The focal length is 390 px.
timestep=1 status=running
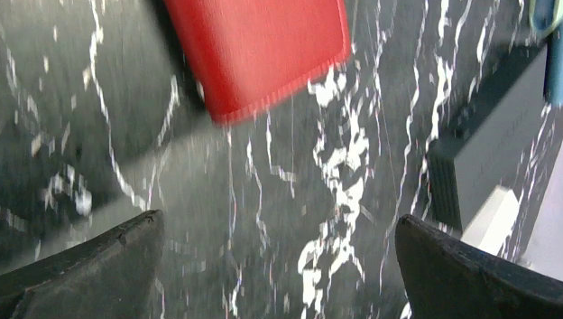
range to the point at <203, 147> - 7 inches
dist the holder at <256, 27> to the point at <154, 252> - 4 inches
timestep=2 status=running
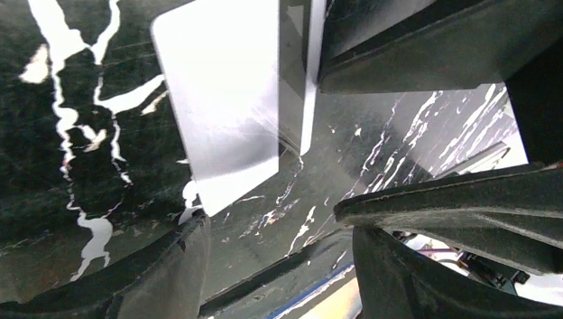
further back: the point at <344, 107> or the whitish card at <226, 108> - the point at <344, 107>
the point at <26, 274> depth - 4 inches
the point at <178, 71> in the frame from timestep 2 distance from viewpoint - 4 inches
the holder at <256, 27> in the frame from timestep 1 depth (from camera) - 6 inches
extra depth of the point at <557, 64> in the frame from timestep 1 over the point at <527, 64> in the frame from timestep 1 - 3 inches
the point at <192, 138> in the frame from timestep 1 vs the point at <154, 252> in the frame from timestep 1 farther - the point at <192, 138> in the frame from timestep 1
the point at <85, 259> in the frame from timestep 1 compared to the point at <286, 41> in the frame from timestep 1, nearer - the point at <85, 259> in the frame from timestep 1
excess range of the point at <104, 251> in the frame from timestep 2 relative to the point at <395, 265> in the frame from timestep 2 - 1 inch
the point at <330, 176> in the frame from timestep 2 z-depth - 8 inches
